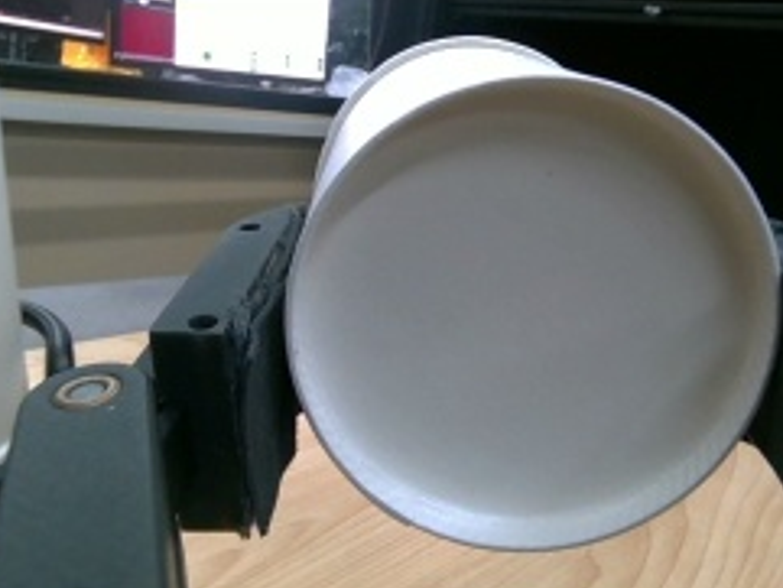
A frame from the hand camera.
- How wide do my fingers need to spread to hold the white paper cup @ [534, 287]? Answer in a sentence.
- Measured across, the white paper cup @ [534, 287] comes to 58 millimeters.
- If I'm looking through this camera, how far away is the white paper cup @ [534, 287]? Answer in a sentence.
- The white paper cup @ [534, 287] has a depth from the camera of 87 millimeters.
